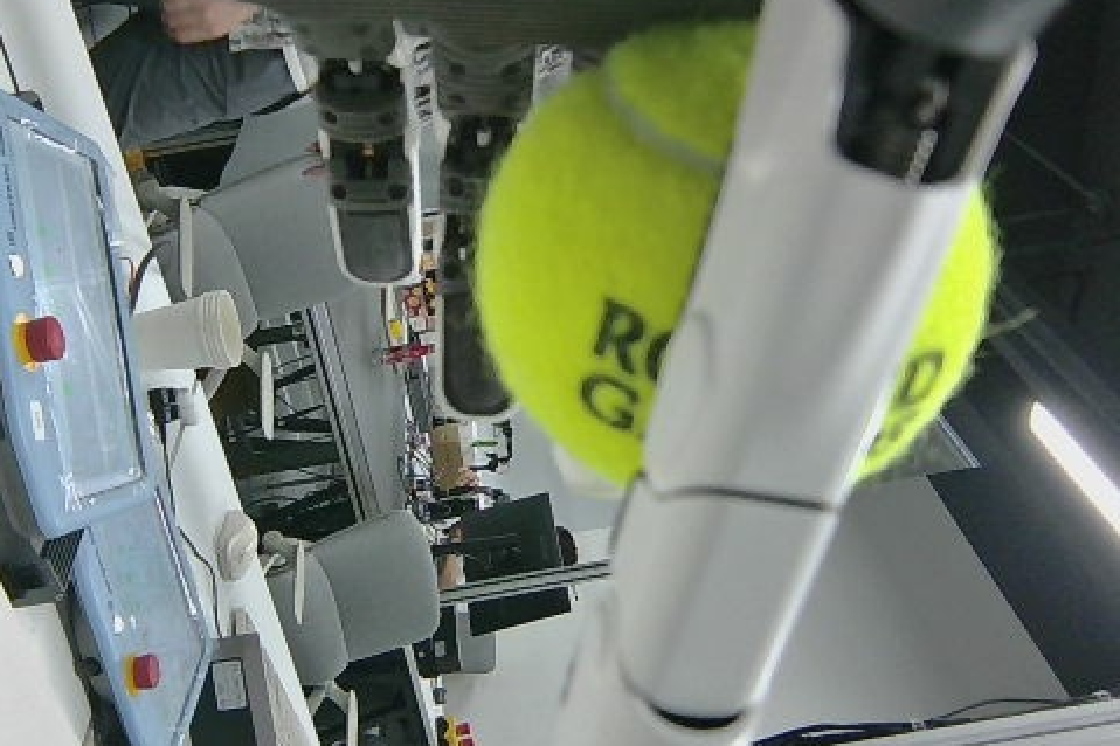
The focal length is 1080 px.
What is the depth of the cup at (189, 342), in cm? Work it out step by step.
Real size ≈ 6.8 cm
Edges: (182, 301), (194, 368)
Size in the image = √((194 − 182)² + (368 − 301)²) = 68 px
Distance from the camera = focal length × real size / size in the image = 1080 × 6.8 / 68 = 108.0 cm
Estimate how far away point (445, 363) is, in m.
0.200
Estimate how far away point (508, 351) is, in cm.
11.0
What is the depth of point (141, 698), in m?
0.931
